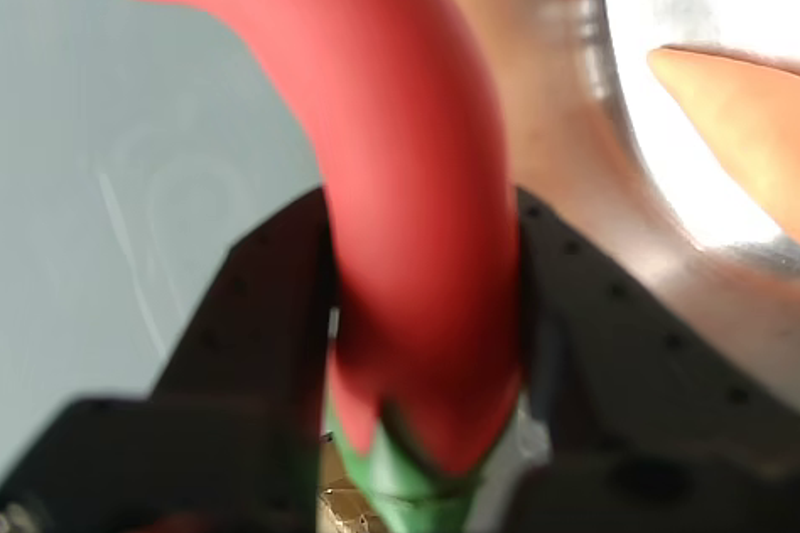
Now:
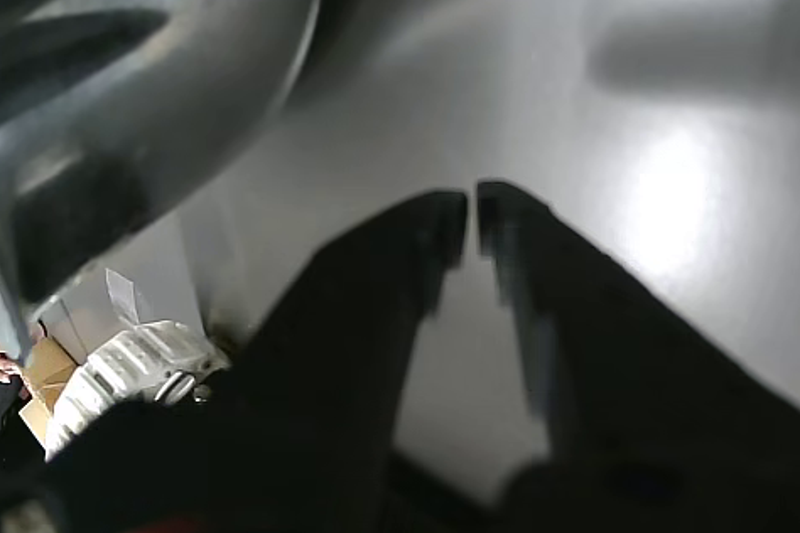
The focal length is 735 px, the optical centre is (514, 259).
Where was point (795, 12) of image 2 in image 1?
out of view
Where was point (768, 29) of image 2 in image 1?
out of view
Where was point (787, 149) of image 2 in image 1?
out of view
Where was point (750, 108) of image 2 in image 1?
out of view
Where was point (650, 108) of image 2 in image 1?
out of view
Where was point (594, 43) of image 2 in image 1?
out of view
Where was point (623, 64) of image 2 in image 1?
out of view
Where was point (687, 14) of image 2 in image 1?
out of view
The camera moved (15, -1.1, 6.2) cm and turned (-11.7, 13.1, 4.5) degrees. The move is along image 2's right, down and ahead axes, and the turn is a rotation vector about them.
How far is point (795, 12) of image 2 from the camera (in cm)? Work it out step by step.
Match in image 1: out of view, so can't triangulate
Estimated depth ~ 10.8 cm
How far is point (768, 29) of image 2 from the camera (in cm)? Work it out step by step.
Match in image 1: out of view, so can't triangulate
Estimated depth ~ 11.3 cm
